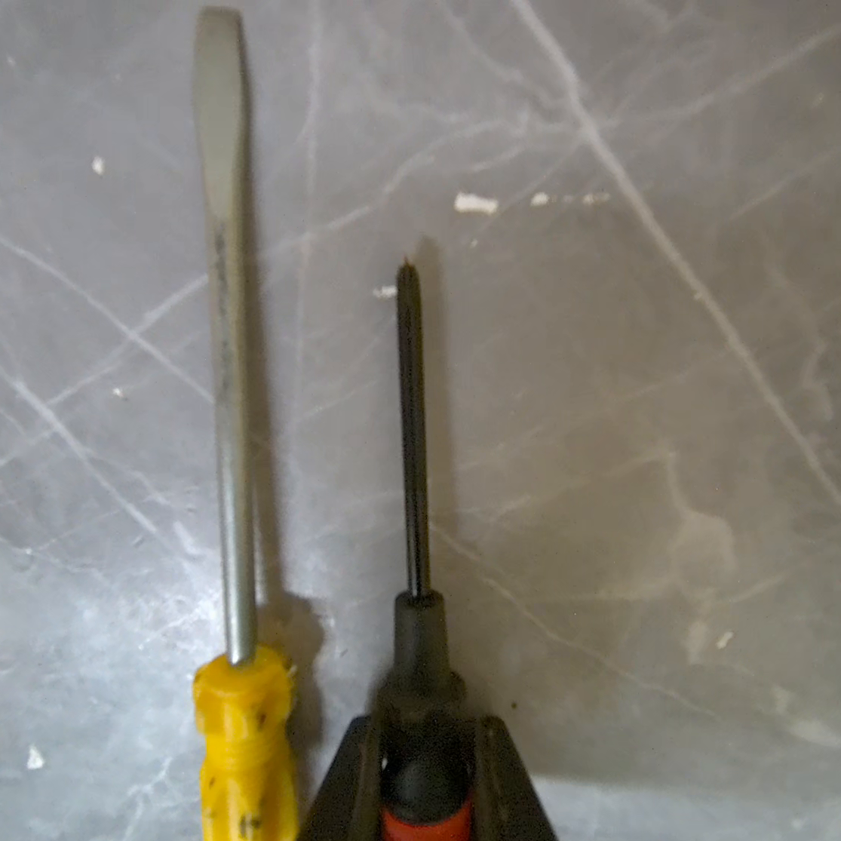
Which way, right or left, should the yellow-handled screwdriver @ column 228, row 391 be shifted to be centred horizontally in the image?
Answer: right
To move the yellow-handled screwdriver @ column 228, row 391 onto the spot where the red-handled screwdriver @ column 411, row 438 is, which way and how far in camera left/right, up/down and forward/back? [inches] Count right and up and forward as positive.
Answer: [1.2, -0.3, -0.1]
